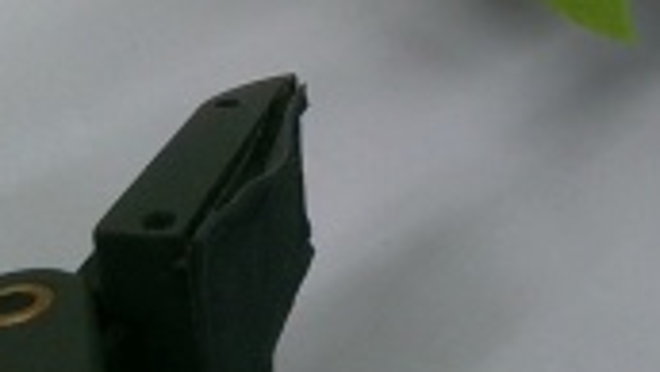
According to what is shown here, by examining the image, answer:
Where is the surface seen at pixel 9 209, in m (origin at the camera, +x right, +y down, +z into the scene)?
(-0.050, 0.003, 0.144)

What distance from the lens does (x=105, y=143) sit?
14.9 centimetres

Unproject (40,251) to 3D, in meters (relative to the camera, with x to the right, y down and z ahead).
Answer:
(-0.044, 0.010, 0.142)

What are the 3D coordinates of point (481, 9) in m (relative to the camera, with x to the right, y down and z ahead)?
(0.030, -0.035, 0.160)

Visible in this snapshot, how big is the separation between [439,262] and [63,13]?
0.269 feet

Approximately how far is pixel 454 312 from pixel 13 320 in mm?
80

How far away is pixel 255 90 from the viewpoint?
0.096m

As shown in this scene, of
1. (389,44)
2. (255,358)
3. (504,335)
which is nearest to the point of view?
(255,358)

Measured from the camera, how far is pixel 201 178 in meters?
0.079

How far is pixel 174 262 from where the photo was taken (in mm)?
72

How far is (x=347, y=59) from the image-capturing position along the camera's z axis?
155 mm

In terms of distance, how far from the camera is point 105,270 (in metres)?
0.074

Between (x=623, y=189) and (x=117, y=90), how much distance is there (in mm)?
91

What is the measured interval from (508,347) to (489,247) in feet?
0.055

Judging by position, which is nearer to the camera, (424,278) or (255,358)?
(255,358)

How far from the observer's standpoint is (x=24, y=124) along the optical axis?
150mm

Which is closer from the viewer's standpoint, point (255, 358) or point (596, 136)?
point (255, 358)

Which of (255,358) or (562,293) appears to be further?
(562,293)

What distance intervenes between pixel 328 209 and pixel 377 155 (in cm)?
1.3

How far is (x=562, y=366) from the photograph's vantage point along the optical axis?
0.133 metres

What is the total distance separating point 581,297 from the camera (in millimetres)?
137

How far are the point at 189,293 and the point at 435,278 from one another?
0.240ft

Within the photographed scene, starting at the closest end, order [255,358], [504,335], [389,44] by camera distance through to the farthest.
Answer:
[255,358], [504,335], [389,44]
